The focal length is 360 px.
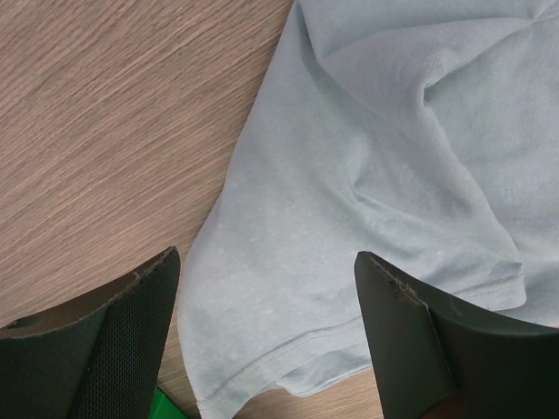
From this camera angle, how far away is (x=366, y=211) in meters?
0.237

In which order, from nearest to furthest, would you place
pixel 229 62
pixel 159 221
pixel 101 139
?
pixel 229 62 < pixel 101 139 < pixel 159 221

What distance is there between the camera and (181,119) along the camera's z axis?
220mm

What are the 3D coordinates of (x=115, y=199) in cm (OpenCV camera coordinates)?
(-11.4, -0.7, 24.7)

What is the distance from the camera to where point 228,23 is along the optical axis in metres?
0.195

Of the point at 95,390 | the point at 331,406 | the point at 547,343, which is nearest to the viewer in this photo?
the point at 547,343

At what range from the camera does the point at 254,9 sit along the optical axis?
0.628 ft

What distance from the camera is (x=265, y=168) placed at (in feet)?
0.690

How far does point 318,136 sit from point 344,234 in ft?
0.230

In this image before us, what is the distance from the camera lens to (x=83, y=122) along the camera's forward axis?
22.5 cm

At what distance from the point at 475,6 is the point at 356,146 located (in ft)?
0.303

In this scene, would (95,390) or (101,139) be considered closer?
(95,390)

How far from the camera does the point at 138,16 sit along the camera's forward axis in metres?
0.197

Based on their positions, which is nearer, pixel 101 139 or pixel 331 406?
pixel 101 139

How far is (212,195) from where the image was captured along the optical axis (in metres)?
0.241

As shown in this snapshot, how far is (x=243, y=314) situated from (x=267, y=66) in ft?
0.532

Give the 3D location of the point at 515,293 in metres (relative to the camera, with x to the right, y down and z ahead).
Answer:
(0.168, 0.059, 0.251)

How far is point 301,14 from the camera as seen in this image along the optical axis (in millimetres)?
190

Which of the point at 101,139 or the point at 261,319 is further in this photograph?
the point at 261,319

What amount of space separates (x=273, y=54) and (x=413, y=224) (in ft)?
0.459

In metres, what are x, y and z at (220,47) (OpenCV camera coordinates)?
(-0.033, -0.091, 0.201)

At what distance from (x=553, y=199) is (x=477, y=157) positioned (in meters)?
0.059

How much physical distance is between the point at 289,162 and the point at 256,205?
33 mm
